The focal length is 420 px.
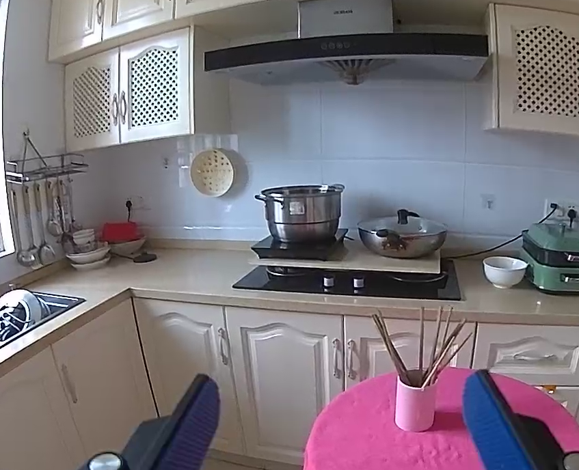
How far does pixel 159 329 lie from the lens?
4.858 ft

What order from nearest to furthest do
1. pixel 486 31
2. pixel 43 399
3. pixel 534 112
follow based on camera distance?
pixel 43 399 → pixel 534 112 → pixel 486 31

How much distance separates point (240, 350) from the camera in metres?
1.385

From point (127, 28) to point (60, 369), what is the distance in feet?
4.108

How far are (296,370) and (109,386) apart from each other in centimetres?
68.0

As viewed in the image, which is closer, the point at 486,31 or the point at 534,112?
the point at 534,112

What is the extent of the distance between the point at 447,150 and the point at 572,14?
2.425 ft

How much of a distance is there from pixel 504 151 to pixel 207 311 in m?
1.263

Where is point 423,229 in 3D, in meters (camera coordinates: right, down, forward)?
(0.447, -0.023, 1.363)

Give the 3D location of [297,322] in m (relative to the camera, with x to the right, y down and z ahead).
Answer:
(0.022, 0.270, 1.289)

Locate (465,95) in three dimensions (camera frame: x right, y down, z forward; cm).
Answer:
(67.3, -56.3, 148.5)

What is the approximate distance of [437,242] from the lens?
4.381 ft

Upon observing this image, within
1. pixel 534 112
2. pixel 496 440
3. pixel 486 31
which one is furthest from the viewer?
pixel 486 31

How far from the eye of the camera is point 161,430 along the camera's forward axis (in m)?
0.092

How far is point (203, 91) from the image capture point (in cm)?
158.5

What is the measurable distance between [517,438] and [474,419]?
0.022 meters

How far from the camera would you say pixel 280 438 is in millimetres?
1428

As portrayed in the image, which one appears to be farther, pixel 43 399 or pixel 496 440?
pixel 43 399

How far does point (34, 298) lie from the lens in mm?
1239

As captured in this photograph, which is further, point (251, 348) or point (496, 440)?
point (251, 348)

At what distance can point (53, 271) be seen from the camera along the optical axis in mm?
1712

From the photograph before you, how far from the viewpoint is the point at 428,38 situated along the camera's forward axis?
1049mm

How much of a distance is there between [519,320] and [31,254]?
1870 mm
